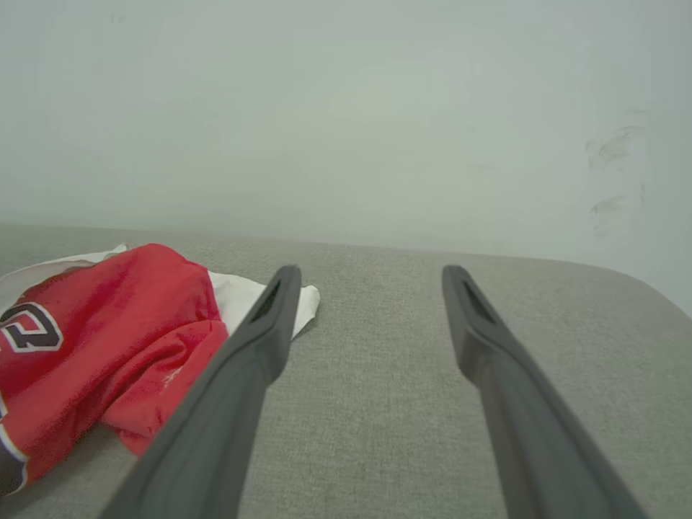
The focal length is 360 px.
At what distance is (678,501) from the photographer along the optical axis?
17.3cm

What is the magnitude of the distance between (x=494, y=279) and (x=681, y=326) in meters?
0.18

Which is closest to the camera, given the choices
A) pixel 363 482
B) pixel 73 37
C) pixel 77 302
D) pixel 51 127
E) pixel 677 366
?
pixel 363 482

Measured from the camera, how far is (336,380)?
0.24 metres

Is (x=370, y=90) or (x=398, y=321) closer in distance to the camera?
(x=398, y=321)

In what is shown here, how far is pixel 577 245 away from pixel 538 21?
0.35 m

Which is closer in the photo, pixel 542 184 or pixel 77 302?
pixel 77 302

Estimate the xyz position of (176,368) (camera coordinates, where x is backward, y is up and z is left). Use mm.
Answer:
(-205, -62, 96)

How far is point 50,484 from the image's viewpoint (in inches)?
7.11

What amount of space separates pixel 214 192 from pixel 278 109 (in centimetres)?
18.0

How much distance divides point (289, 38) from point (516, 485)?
559mm

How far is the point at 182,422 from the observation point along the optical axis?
2.52 inches

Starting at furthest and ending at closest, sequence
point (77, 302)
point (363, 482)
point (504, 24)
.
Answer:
point (504, 24) > point (77, 302) > point (363, 482)

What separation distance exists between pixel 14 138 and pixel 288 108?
0.48m

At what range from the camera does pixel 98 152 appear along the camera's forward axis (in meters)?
0.59

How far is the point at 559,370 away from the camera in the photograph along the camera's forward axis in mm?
253

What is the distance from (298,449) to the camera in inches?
7.80

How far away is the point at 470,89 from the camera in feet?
1.60

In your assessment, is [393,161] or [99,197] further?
[99,197]

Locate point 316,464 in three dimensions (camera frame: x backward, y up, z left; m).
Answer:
(-0.191, -0.111, 0.016)

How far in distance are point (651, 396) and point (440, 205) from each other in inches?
15.36

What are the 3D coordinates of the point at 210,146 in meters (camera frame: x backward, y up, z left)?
(-0.568, 0.180, 0.215)

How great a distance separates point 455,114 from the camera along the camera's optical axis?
1.658 feet
